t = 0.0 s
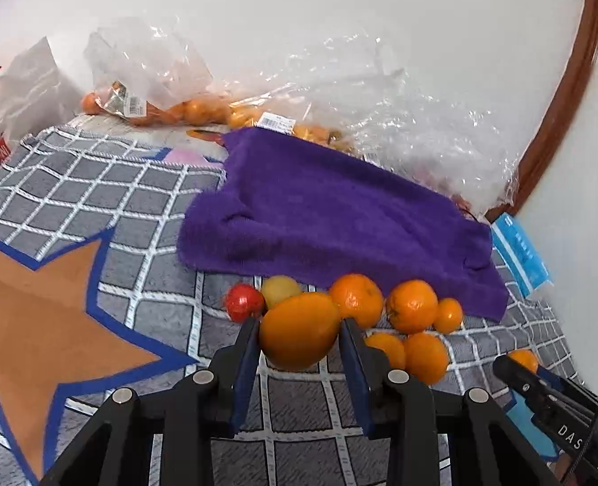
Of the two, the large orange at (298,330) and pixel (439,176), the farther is pixel (439,176).
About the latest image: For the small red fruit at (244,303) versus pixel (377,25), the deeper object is pixel (377,25).
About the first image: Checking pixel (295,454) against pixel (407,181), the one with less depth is pixel (295,454).
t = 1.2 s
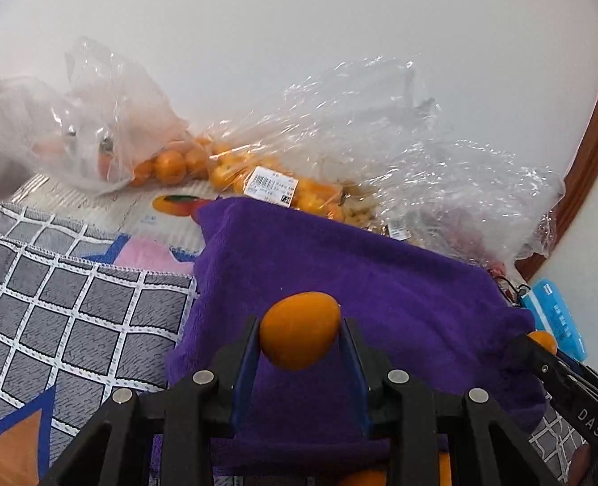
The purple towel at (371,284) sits 10.3 inches from the camera.
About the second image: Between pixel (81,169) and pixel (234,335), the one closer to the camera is pixel (234,335).
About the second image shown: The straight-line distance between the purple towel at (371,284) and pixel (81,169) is 12.5 inches.
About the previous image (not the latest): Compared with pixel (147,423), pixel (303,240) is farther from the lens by 5.1 inches.
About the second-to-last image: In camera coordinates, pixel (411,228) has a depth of 13.1 inches.
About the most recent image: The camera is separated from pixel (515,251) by 15.5 inches.
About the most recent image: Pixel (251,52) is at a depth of 11.4 inches.
